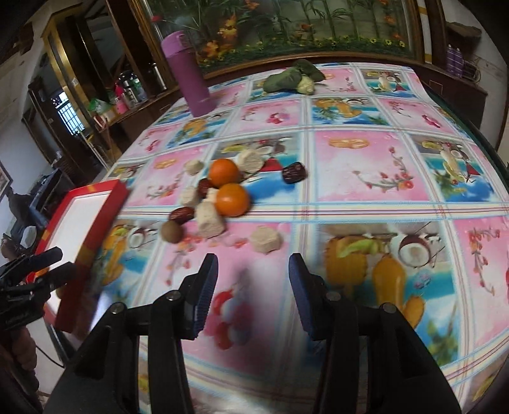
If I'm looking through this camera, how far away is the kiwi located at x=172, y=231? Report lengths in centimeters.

The kiwi located at x=172, y=231 lies at roughly 17.9 cm from the camera.

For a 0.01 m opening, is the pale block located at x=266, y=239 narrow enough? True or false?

False.

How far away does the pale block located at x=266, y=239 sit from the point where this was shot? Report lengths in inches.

Along the camera's viewing axis, the pale block located at x=266, y=239 is 5.8 in out.

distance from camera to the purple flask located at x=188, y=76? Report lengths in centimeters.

Seen from the camera, the purple flask located at x=188, y=76 lies at a depth of 34.4 cm.

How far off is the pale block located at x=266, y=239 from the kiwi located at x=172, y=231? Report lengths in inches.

The Euclidean distance from the kiwi located at x=172, y=231 to the pale block located at x=266, y=239 measures 3.7 in.

